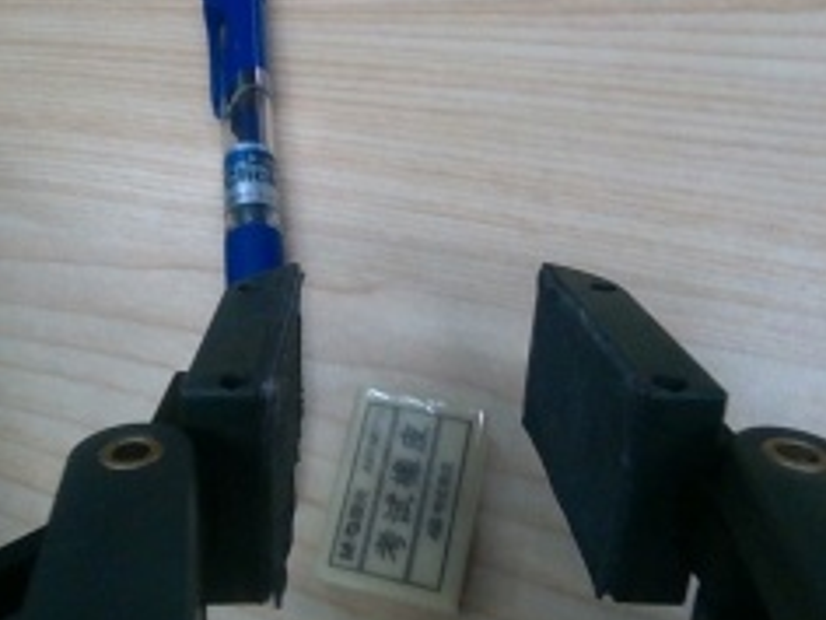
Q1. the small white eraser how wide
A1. The small white eraser: about 0.9 inches.

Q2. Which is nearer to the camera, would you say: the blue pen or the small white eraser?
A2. Closer: the small white eraser

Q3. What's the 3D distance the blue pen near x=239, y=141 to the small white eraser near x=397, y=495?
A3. My estimate is 3.3 inches.

